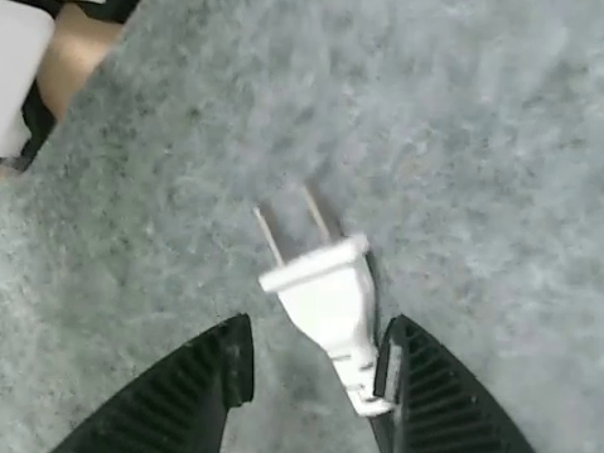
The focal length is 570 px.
The camera is separated from the spot at column 131, row 293 by 15.6cm.
distance from the white two-prong plug seen at column 320, row 293 to the spot at column 211, row 283 is roughly 3.2cm
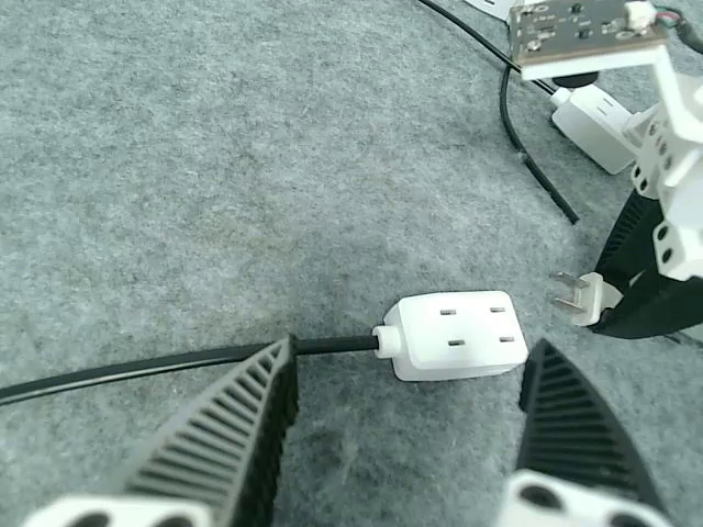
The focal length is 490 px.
The camera is separated from the white outlet socket seen at column 452, row 336 by 17.8cm.
distance from the white outlet socket seen at column 452, row 336 to the spot at column 246, row 62 is roughly 16.6cm
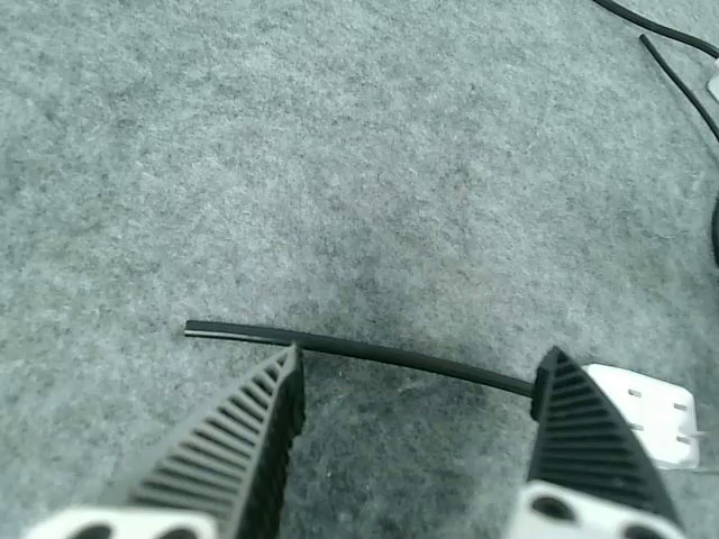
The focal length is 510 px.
The camera is separated from the spot at column 340, row 348 by 16.9cm.
distance from the outlet block seen at column 658, row 413 to the spot at column 690, row 501 is roughly 4.7cm
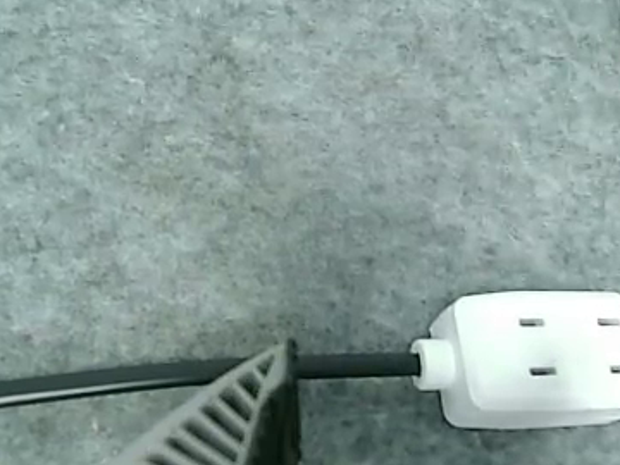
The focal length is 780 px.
The camera is separated from the white outlet socket block seen at column 539, row 362 by 17.4cm.
distance from the white outlet socket block seen at column 539, row 362 to the spot at column 434, row 179 is roughly 6.3cm
